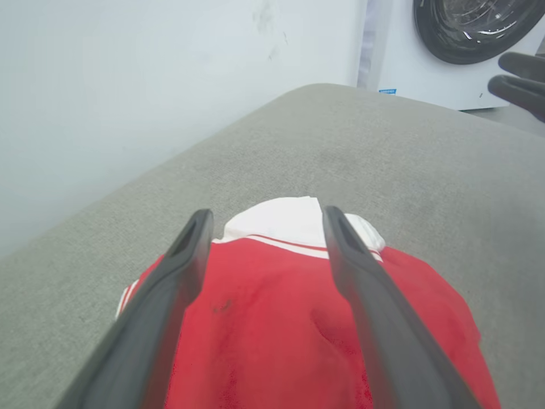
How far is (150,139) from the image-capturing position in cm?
55.7

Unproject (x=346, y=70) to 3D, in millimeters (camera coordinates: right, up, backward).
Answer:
(282, 513, -1029)

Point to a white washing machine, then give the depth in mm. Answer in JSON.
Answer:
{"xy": [458, 51], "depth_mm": 1067}

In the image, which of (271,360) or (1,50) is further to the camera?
(1,50)

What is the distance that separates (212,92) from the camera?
622mm

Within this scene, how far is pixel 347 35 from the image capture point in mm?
944

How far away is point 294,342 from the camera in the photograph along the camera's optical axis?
151 millimetres

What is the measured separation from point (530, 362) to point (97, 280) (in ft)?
1.212

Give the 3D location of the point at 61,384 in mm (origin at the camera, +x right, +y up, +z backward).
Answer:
(-149, -128, -196)

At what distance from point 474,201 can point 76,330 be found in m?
0.423

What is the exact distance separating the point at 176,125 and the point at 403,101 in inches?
18.18

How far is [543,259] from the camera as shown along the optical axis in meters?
0.264

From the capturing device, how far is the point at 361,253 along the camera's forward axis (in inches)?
3.21

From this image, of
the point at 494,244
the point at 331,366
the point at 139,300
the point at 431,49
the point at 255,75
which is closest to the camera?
the point at 139,300

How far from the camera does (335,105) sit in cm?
52.9

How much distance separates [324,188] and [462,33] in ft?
3.923

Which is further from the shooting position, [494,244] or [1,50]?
[1,50]

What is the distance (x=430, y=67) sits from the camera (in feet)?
3.742
